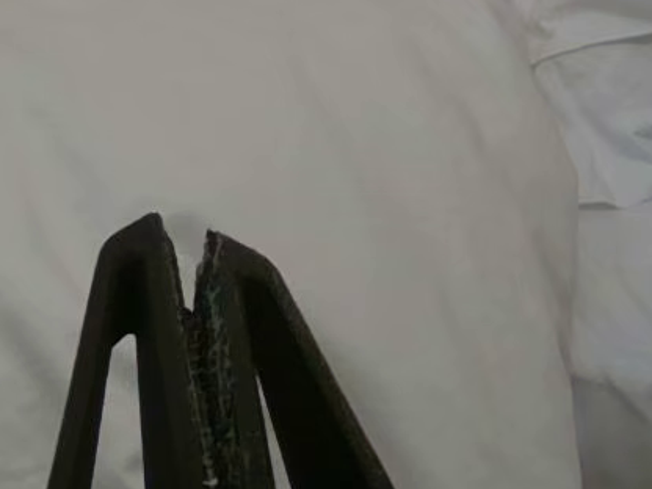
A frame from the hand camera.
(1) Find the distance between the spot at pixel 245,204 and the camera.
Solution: approx. 36.1 cm
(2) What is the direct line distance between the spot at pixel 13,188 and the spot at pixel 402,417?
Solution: approx. 16.0 cm
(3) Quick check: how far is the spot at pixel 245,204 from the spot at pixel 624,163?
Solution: approx. 22.1 cm
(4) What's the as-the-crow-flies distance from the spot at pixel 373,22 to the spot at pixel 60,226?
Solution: approx. 16.9 cm
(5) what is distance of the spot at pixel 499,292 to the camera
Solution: approx. 38.2 cm
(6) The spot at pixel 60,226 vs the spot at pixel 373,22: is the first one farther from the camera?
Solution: no
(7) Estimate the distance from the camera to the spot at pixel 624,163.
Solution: approx. 50.9 cm
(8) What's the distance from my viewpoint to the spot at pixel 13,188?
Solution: approx. 36.1 cm
